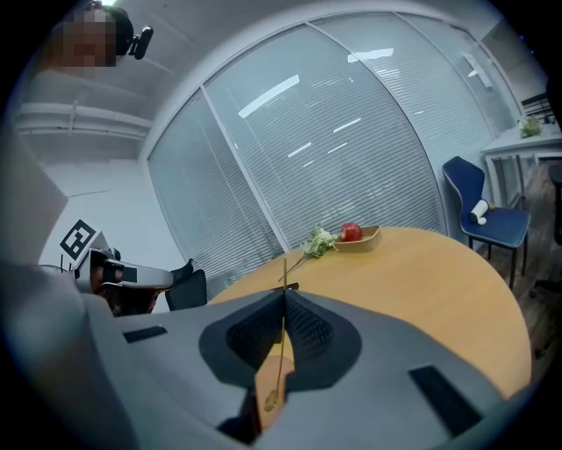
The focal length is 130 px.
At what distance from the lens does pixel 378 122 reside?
550 mm

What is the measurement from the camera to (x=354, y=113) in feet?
1.886

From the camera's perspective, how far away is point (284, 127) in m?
0.696

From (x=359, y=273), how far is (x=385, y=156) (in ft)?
2.270

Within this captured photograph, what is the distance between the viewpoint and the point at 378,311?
7.05 inches

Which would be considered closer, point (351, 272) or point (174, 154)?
point (351, 272)

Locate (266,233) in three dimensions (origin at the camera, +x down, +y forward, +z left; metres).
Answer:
(0.056, 0.892, 0.115)

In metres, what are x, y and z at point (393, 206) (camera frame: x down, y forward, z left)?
(-0.110, 0.631, -0.634)

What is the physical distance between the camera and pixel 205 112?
0.799 meters

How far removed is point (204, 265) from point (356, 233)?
1273mm

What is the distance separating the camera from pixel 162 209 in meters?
1.124

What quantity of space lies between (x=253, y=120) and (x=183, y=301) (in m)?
1.494

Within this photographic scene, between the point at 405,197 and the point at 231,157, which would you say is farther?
the point at 231,157

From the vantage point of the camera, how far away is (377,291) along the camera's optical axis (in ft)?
0.730

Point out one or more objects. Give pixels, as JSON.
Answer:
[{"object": "thin golden spoon", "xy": [271, 401]}]

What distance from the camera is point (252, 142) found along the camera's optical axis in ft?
2.514

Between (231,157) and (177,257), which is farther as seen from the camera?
(177,257)

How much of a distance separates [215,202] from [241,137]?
50.6cm
